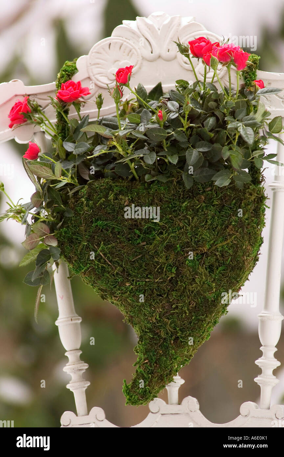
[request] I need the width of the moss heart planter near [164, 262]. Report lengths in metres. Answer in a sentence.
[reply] The span of the moss heart planter near [164, 262] from edge to edge is 0.256 m.
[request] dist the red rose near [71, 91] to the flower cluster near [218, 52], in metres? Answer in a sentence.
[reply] The flower cluster near [218, 52] lies at a distance from the red rose near [71, 91] of about 0.211 m.
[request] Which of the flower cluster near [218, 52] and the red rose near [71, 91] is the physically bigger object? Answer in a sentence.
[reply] In actual size, the bigger of the red rose near [71, 91] and the flower cluster near [218, 52] is the flower cluster.
